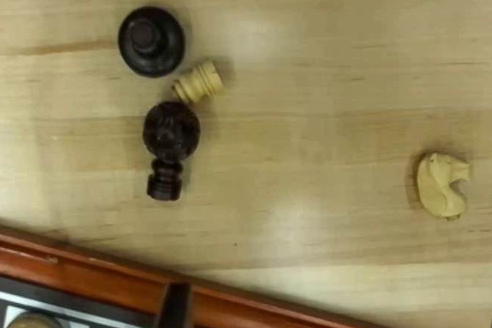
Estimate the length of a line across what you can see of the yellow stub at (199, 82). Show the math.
Actual size: about 2.2 cm
Endpoints: (175, 97), (218, 72)
Size in the image = sqrt((218 - 175)^2 + (97 - 72)^2) = 50 px
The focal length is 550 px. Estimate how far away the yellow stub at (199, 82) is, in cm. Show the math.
Depth = focal length * actual size / size in the image = 550 * 2.2 / 50 = 24.2 cm
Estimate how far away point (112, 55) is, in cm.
25.7
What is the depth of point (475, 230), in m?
0.282
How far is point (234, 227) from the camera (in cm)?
27.9
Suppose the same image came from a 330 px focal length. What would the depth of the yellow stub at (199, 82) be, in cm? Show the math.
Depth = focal length * actual size / size in the image = 330 * 2.2 / 50 = 14.5 cm
